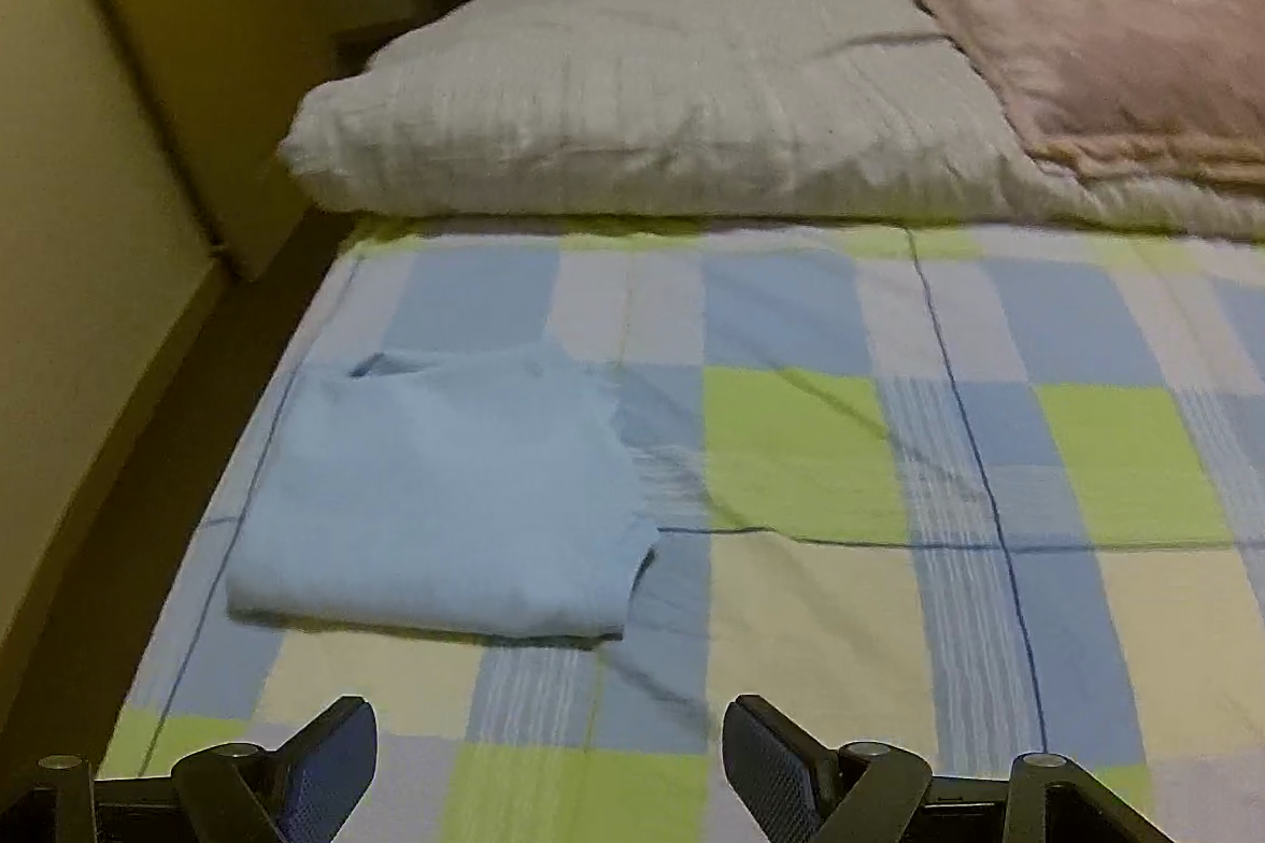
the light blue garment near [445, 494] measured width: 28 centimeters
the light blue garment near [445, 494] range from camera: 55 centimeters
